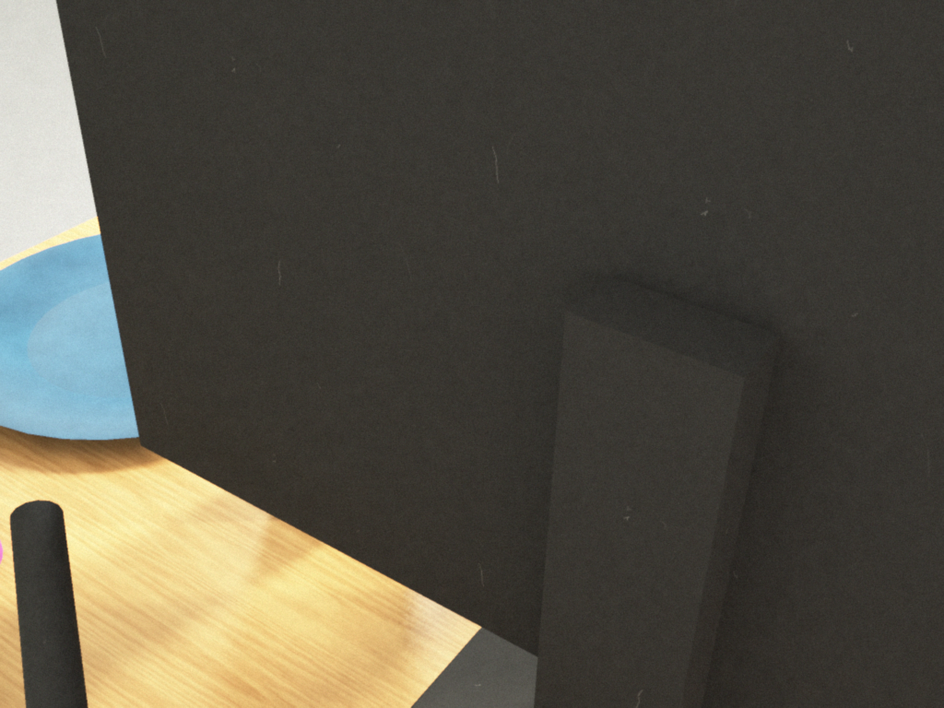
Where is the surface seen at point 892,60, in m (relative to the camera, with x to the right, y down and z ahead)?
(0.099, -0.069, 0.267)

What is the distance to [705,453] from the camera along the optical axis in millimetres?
322

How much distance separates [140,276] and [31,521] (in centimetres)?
11.2

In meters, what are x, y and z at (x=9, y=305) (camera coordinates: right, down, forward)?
(-0.332, -0.035, 0.815)

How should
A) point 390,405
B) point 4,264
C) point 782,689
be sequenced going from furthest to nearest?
point 4,264 → point 390,405 → point 782,689

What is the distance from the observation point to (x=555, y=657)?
406 mm

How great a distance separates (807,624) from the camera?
0.37 metres

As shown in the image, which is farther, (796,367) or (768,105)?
(796,367)

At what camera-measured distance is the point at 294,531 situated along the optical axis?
0.65 metres

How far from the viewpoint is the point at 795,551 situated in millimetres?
355

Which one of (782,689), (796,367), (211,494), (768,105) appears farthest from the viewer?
(211,494)

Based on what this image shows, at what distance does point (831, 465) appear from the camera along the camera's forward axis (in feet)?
1.09

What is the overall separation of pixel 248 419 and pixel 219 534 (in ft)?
0.57

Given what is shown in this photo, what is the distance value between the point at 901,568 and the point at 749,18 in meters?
0.17

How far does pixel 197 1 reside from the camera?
1.279ft

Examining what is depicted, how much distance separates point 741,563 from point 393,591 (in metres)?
0.28

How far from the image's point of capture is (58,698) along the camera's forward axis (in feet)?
1.38

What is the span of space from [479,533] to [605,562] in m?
0.08

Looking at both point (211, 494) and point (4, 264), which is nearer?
point (211, 494)

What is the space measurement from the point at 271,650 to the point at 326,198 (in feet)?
0.91

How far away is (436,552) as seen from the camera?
462mm

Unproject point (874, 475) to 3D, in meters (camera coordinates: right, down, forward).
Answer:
(0.115, 0.035, 0.325)
